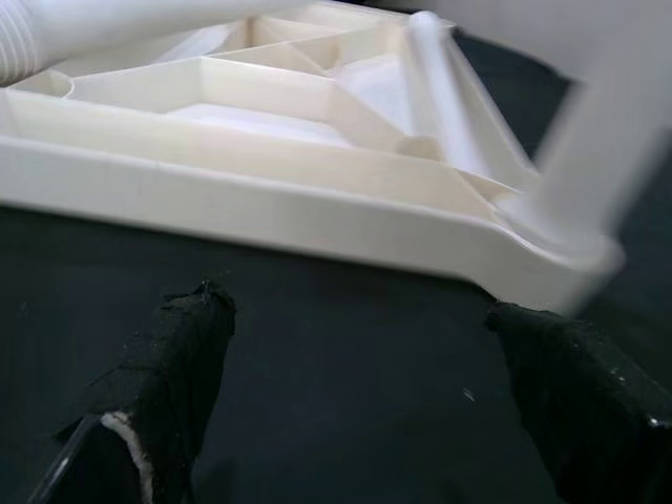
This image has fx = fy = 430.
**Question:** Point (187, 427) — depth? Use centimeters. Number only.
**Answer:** 7.3

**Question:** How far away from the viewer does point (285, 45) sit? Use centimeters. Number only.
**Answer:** 23.7

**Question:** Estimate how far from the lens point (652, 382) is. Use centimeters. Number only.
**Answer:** 6.5

